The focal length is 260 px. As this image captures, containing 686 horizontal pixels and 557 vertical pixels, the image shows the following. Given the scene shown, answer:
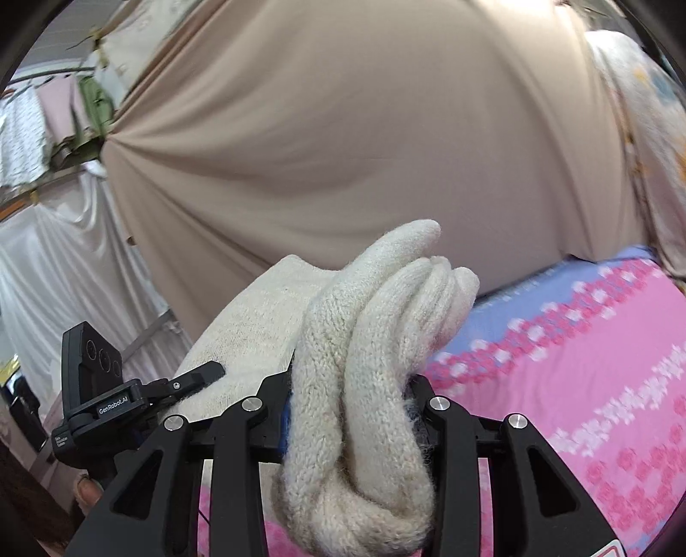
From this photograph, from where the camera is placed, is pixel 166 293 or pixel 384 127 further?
pixel 166 293

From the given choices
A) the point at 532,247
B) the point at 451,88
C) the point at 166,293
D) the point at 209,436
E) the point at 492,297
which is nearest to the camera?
the point at 209,436

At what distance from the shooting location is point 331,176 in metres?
0.564

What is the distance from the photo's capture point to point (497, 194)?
479mm

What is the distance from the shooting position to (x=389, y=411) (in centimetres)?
7.3

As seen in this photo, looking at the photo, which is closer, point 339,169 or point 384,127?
point 384,127

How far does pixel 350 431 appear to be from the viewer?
77 millimetres

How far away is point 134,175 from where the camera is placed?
662 mm

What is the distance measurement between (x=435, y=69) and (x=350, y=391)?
0.588 metres

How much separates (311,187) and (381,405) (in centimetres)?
58.9

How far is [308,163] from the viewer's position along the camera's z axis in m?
0.555

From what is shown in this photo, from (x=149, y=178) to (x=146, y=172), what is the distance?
0.095 feet

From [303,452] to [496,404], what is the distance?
1.518 feet

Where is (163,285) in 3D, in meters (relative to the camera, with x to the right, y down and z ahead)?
(-0.648, 0.003, 0.786)

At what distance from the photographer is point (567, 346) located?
1.218ft

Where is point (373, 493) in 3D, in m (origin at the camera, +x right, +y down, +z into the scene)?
(0.009, 0.068, 0.067)

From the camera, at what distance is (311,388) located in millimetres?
84

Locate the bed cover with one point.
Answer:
(579, 386)
